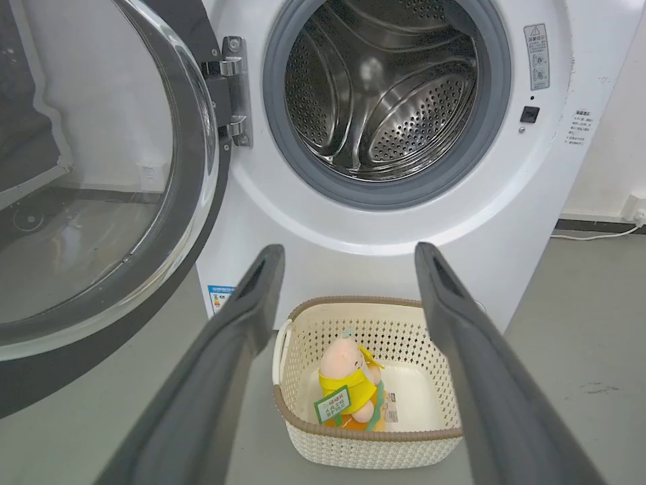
Q: Checking: how far is pixel 180,66 from my camera right now?
A: Roughly 26.5 cm
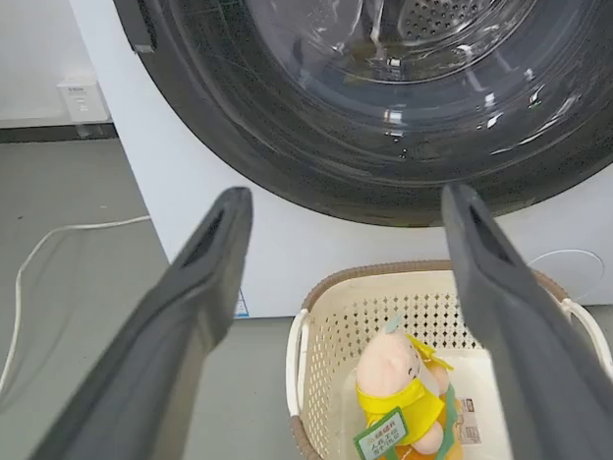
Q: Checking: how far is pixel 278,188 from my camera right now?
A: Roughly 47.9 cm
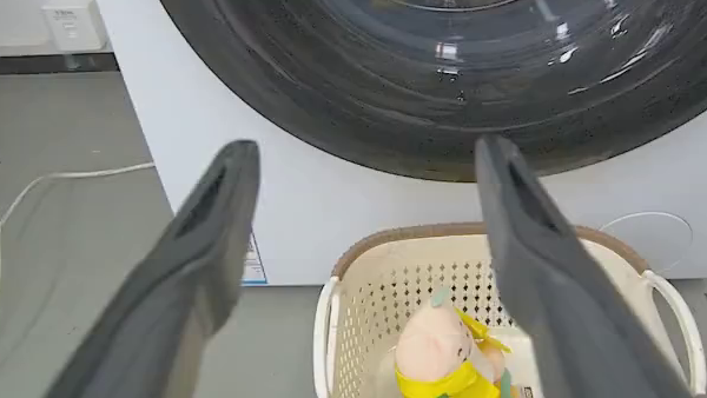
Q: Checking: how far is pixel 490,106 from my camera right now?
A: Roughly 45.7 cm
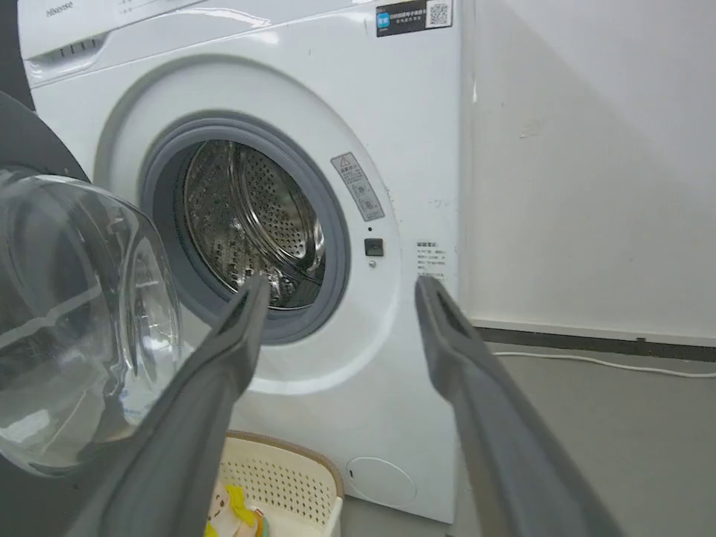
Q: Checking: how far is pixel 5,102 from my camera right now?
A: Roughly 30.3 cm
